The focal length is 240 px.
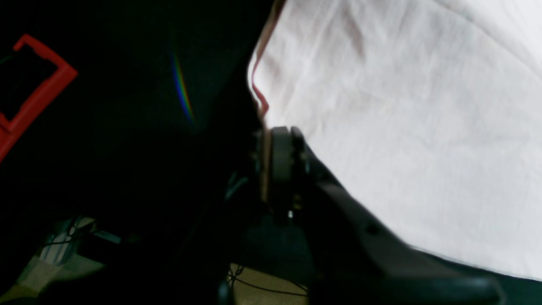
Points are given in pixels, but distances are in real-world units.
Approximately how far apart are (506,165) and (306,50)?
17.5cm

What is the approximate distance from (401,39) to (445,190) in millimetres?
109

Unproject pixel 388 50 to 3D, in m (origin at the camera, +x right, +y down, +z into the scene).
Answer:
(0.075, -0.066, 0.150)

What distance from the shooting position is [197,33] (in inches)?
5.08

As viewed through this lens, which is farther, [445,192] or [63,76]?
[445,192]

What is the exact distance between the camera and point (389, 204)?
0.159 metres

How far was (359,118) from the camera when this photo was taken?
0.148 meters

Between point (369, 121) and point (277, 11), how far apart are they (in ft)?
0.286

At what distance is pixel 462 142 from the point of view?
0.165 meters

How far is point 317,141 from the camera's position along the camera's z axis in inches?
5.69

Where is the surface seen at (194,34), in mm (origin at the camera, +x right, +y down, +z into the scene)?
(-42, -64, 129)

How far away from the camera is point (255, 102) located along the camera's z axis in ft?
0.457

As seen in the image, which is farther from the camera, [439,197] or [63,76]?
[439,197]

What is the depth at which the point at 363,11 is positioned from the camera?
0.143m

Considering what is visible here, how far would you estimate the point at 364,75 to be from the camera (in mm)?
147

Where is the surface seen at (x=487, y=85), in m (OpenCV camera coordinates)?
(0.157, -0.049, 0.166)

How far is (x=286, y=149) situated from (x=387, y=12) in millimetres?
120

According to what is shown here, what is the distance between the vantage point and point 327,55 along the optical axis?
14.4 cm

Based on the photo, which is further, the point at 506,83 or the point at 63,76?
the point at 506,83

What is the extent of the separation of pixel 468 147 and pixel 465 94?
3.8cm

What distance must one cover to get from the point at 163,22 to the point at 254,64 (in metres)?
0.052
